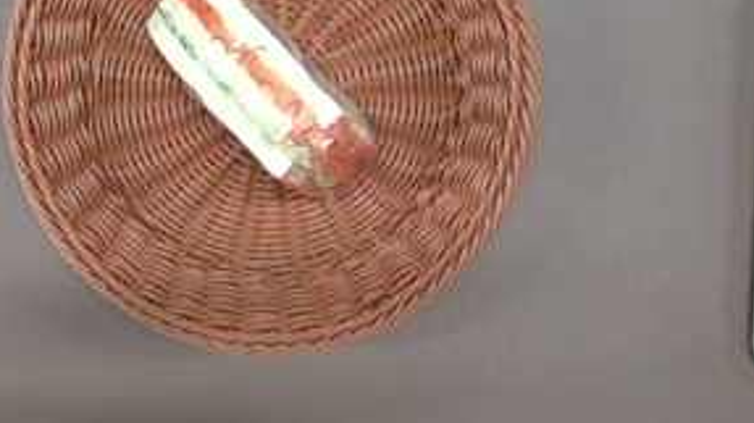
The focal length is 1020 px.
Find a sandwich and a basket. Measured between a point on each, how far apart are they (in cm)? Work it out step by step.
Sandwich: at (256, 77), depth ≈ 50.9 cm
Basket: at (174, 240), depth ≈ 62.4 cm
Offset in the image plane ≈ 8.7 cm
Depth offset = 62.4 - 50.9 = 11.5 cm
Straight-line distance = √(offset in the image plane² + depth offset²) = √(8.7² + 11.5²) = 14.4 cm
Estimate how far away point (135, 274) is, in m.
0.604
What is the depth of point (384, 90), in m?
0.596
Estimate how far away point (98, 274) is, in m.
0.590
